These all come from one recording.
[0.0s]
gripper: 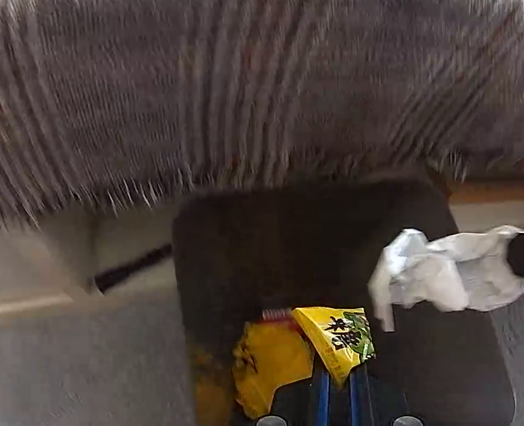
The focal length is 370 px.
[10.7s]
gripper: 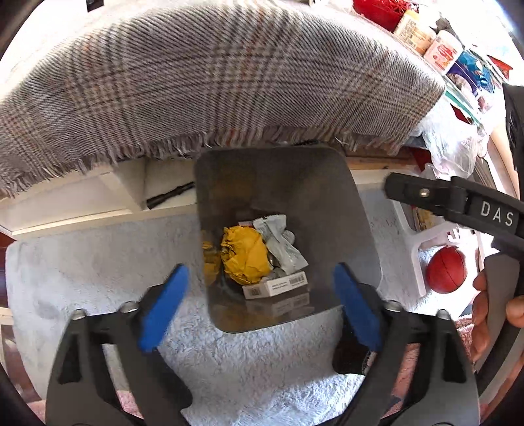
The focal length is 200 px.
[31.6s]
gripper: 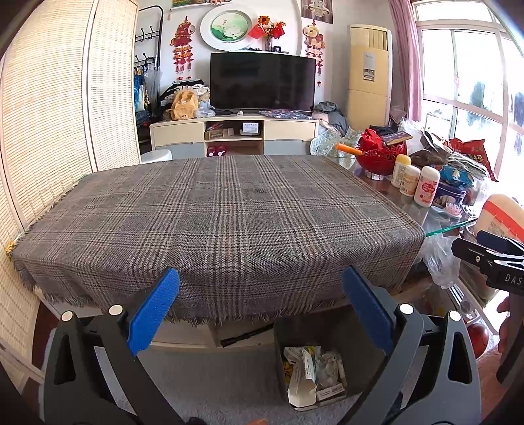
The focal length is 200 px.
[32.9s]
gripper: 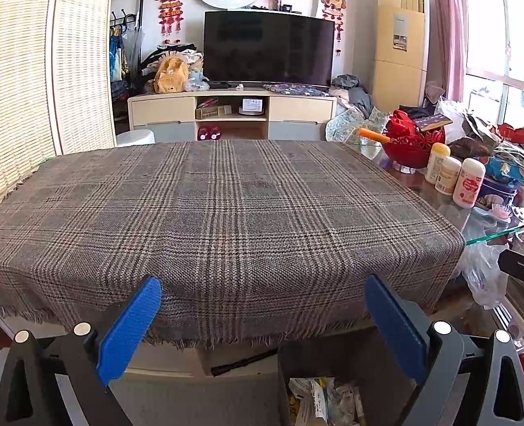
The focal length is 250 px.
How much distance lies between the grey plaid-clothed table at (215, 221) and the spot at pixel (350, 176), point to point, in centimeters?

31.7 centimeters

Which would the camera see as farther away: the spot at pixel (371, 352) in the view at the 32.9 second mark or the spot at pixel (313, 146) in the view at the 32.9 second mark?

the spot at pixel (313, 146) in the view at the 32.9 second mark

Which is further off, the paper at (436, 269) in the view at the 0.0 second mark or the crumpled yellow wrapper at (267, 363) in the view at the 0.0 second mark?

the crumpled yellow wrapper

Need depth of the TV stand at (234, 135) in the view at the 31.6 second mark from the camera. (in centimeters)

171.7 centimeters

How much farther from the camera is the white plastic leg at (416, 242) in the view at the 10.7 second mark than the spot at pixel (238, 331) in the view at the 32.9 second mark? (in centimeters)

15.9 centimeters

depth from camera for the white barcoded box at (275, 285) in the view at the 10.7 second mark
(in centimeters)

29.8 centimeters

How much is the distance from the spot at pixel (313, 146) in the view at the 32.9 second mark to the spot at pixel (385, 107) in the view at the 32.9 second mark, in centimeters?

152.9 centimeters

